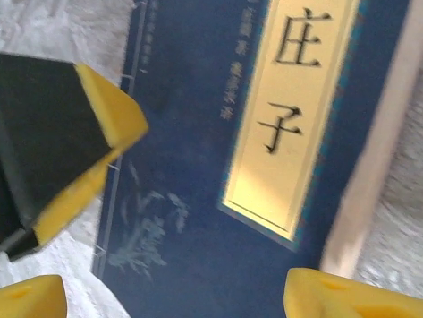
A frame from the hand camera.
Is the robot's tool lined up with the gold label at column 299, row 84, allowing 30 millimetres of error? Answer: No
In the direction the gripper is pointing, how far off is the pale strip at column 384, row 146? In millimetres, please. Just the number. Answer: 32
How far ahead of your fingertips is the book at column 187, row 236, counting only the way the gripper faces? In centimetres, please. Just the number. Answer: 5.9
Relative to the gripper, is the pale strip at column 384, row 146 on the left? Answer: No
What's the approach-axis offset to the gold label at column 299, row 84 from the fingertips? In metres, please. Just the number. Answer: 0.051
